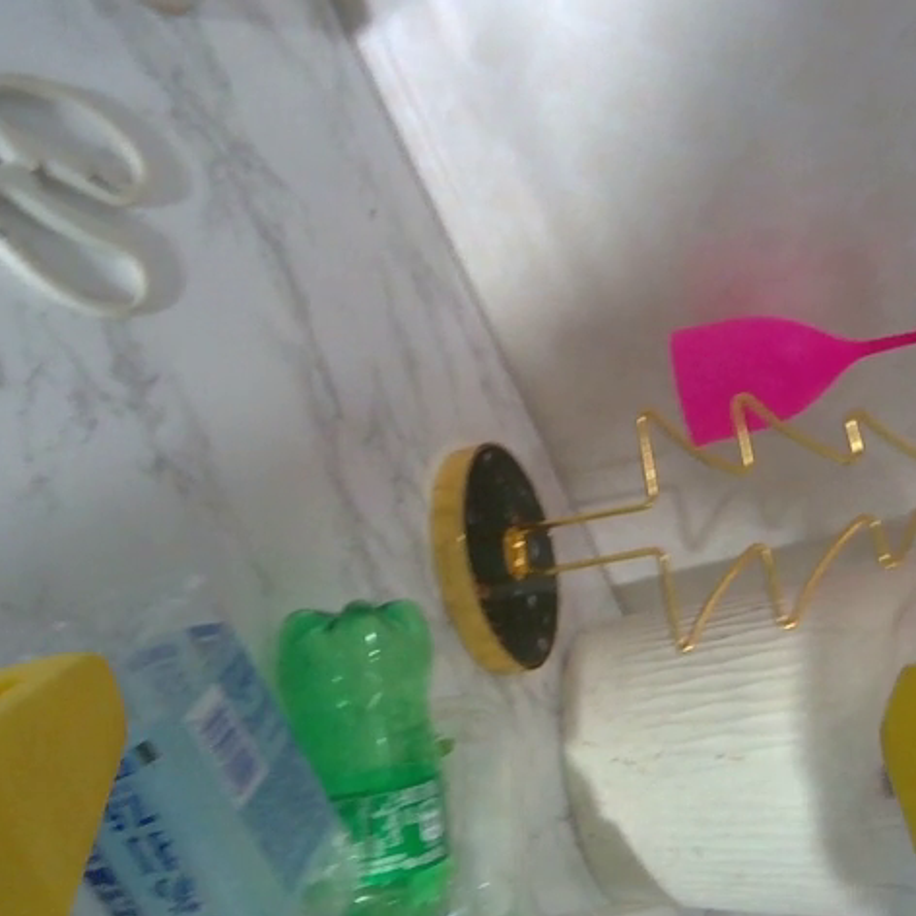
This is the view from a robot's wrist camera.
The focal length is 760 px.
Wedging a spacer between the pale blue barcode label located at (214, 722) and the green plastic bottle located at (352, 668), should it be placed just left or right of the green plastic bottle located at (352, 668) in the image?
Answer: left
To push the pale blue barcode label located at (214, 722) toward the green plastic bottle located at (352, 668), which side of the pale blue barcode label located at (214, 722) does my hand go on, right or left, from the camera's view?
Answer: left
